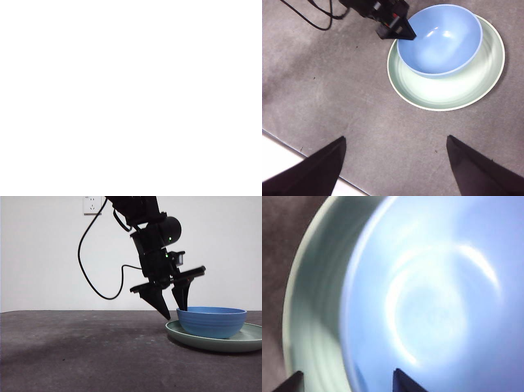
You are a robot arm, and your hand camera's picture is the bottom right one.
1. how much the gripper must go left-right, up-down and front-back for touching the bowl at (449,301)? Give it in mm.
right 56 / up 15 / forward 55
